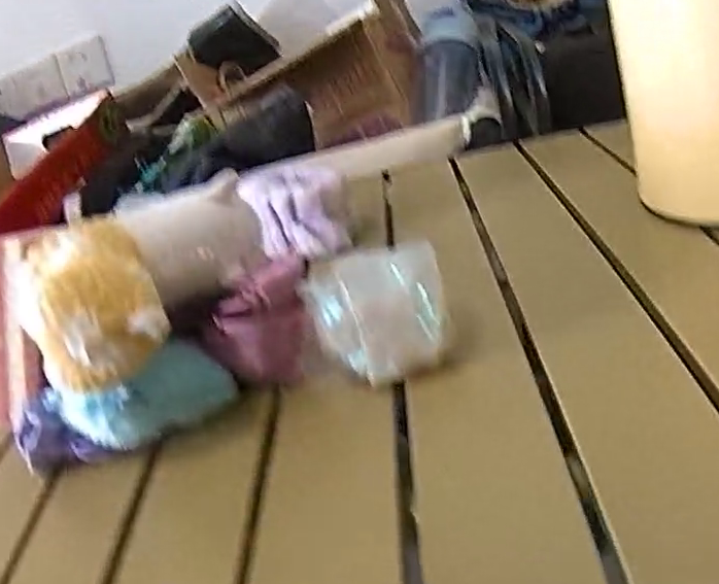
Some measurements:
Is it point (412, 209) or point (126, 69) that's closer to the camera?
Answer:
Point (412, 209)
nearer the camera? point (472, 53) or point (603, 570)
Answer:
Point (603, 570)
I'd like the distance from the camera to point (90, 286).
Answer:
About 298 millimeters
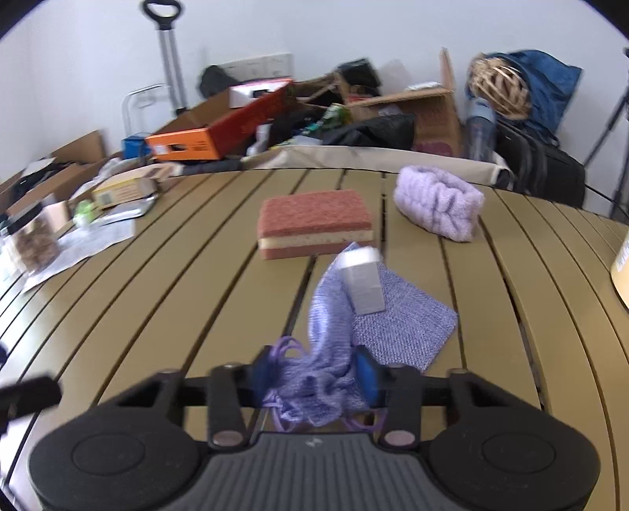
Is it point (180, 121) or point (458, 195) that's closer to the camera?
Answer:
Point (458, 195)
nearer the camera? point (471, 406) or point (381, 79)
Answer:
Point (471, 406)
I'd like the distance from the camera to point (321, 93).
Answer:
About 706 millimeters
